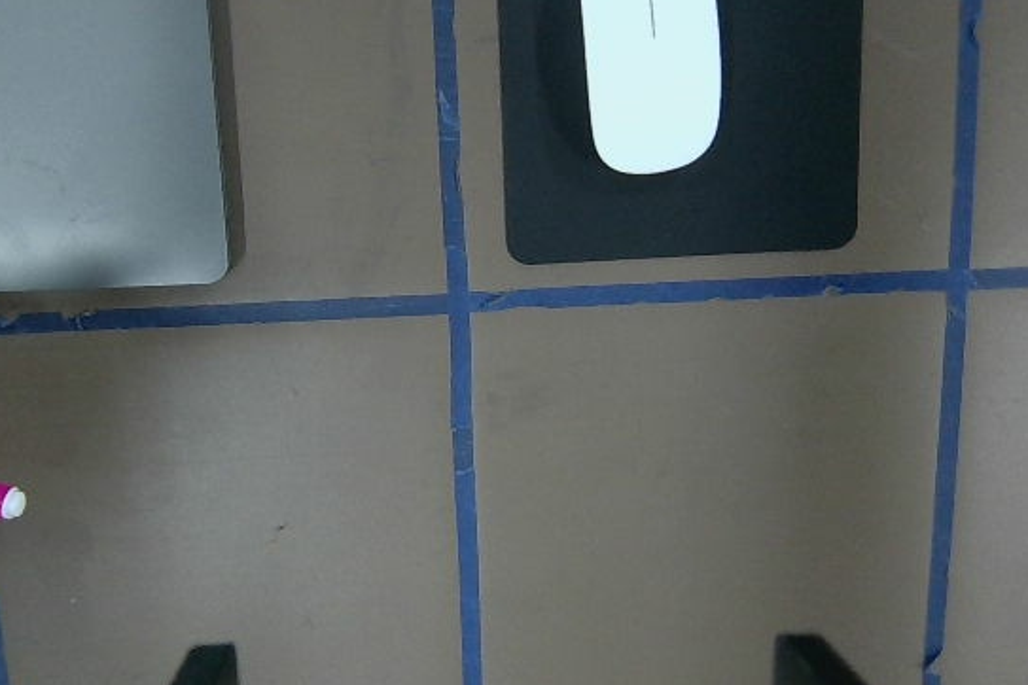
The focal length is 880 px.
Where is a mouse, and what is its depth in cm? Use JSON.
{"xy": [650, 42], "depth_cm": 37.7}
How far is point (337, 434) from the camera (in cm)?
43.5
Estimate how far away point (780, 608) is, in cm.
45.0
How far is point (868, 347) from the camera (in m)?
0.425
